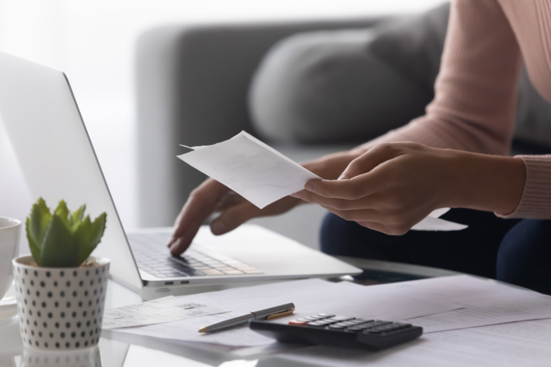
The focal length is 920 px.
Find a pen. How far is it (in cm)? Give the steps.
Location: (251, 316)
Edges: (199, 330), (294, 306)
Size in pixels = √((294 − 199)² + (330 − 306)²) = 98 px
Real size ≈ 7.6 cm
Distance from the camera = focal length × real size ÷ size in pixels = 920 × 7.6 ÷ 98 = 71.3 cm
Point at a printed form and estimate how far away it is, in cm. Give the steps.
Location: (268, 174)
Edges: (182, 145), (462, 228)
Size in pixels = √((462 − 182)² + (228 − 145)²) = 292 px
Real size ≈ 23.3 cm
Distance from the camera = focal length × real size ÷ size in pixels = 920 × 23.3 ÷ 292 = 73.4 cm
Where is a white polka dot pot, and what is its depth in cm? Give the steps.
Location: (60, 304)
Edges: (17, 304), (103, 303)
Size in pixels = √((103 − 17)² + (304 − 303)²) = 86 px
Real size ≈ 6.1 cm
Distance from the camera = focal length × real size ÷ size in pixels = 920 × 6.1 ÷ 86 = 65.3 cm
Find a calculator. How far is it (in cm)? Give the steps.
Location: (339, 331)
Edges: (249, 325), (420, 334)
Size in pixels = √((420 − 249)² + (334 − 325)²) = 171 px
Real size ≈ 12.3 cm
Distance from the camera = focal length × real size ÷ size in pixels = 920 × 12.3 ÷ 171 = 66.2 cm
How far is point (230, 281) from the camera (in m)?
0.87
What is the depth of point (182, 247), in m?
0.96
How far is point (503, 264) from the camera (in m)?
0.94
